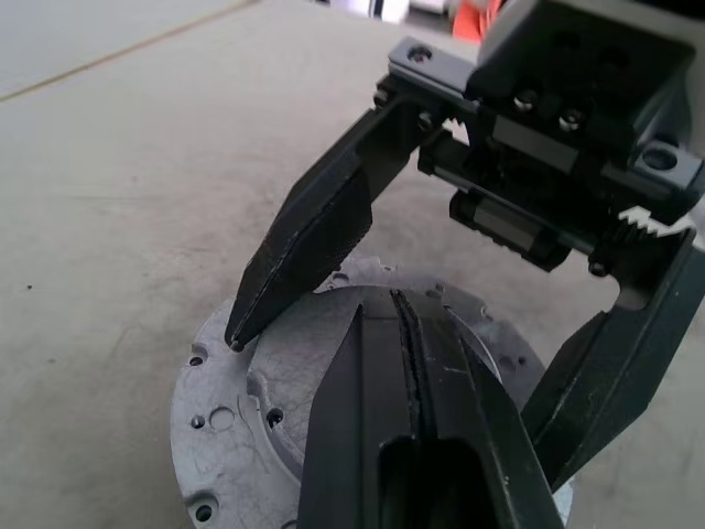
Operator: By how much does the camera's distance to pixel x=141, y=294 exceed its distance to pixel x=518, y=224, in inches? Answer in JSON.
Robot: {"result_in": 1.2}
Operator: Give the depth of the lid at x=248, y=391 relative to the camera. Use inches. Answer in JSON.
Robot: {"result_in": 4.0}
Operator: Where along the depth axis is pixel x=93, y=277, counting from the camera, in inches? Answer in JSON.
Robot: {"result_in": 6.1}
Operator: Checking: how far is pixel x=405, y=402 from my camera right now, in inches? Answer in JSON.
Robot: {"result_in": 2.4}
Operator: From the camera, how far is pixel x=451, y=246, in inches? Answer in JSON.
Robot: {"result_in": 7.9}
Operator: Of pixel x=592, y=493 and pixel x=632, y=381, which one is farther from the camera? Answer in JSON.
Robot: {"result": "pixel x=592, y=493"}
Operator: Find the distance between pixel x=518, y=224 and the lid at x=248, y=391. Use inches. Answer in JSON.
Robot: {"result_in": 3.3}
